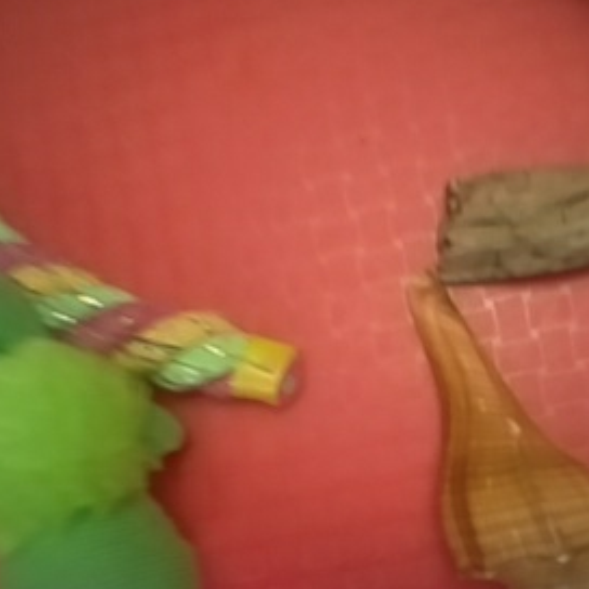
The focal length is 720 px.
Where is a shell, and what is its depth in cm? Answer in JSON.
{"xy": [516, 492], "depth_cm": 12.6}
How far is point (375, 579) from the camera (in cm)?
15.2
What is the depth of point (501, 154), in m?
0.154
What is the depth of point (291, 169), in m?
0.156
